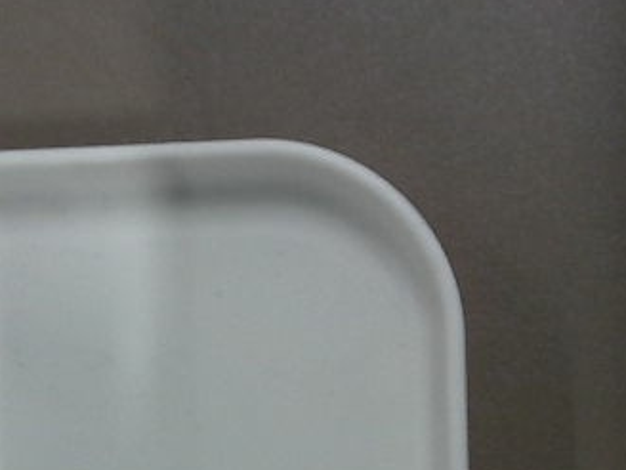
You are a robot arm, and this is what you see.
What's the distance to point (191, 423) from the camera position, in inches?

6.4in

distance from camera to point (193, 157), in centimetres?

16.1cm

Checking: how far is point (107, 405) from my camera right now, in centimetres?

16.6cm

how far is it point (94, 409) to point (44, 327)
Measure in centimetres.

1.8cm

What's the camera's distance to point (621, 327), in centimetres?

15.7cm

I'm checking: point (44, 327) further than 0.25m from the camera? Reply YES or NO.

NO

